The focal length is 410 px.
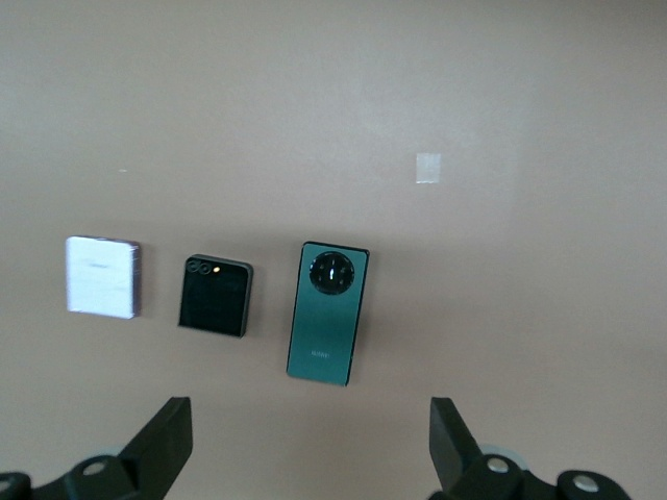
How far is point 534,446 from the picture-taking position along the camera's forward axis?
46.7 cm

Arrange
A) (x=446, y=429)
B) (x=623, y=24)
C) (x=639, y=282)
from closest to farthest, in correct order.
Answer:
(x=446, y=429)
(x=623, y=24)
(x=639, y=282)

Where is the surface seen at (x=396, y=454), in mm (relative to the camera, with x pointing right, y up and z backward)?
(71, -238, -478)

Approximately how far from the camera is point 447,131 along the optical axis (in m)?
0.408

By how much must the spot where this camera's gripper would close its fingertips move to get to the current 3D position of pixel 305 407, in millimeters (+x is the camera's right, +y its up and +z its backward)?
(-26, -118, -309)

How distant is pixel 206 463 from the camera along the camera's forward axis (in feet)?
1.614

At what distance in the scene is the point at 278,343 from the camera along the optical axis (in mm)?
461

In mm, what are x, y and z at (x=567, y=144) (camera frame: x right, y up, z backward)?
(233, 111, -404)

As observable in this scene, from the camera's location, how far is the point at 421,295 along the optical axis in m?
0.441

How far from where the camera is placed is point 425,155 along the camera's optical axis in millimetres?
413

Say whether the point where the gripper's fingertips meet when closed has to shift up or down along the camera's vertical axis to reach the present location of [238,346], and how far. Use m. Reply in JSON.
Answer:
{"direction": "down", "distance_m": 0.043}

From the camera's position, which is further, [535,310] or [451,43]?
[535,310]

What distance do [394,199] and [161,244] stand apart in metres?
0.260

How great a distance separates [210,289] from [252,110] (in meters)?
0.193

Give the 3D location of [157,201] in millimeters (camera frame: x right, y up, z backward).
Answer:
(-194, 58, -436)

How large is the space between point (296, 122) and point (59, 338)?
14.70 inches

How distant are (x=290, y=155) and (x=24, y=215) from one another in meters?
0.307

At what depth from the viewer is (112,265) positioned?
43.5 cm

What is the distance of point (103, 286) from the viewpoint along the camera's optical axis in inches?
17.36

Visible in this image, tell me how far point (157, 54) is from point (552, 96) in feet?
1.308

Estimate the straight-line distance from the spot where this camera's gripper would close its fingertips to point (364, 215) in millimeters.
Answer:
287

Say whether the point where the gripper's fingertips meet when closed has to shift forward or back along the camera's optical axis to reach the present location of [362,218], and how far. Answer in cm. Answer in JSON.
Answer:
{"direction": "forward", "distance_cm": 26.5}

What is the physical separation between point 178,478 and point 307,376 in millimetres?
220

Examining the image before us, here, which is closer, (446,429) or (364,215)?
(446,429)

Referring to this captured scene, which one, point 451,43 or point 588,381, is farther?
point 588,381

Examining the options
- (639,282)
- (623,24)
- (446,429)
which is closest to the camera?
(446,429)

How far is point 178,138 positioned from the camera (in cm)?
42.2
